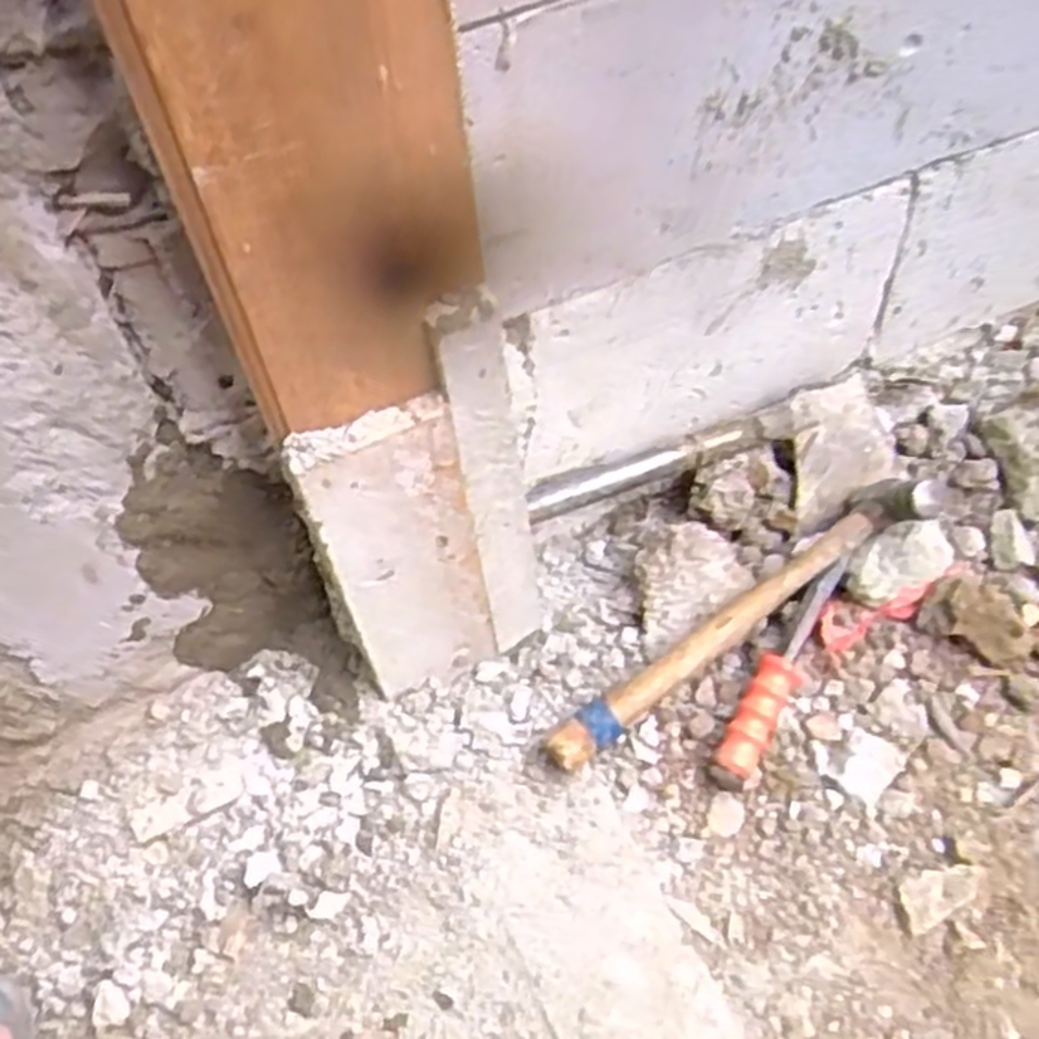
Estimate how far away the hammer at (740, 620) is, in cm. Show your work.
Edge pixels: (546, 751), (931, 479)
Real span parallel to the image plane ≈ 34.1 cm
Span in the image = √((931 - 546)² + (751 - 479)²) = 471 px
Focal length ≈ 1020 px
Distance = focal length · real span / span in the image = 1020 · 34.1 / 471 = 73.8 cm
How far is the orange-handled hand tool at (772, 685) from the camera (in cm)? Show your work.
Edge pixels: (839, 560), (731, 788)
Real span parallel to the image plane ≈ 18.5 cm
Span in the image = √((839 - 731)² + (788 - 560)²) = 252 px
Distance = focal length · real span / span in the image = 1020 · 18.5 / 252 = 74.9 cm
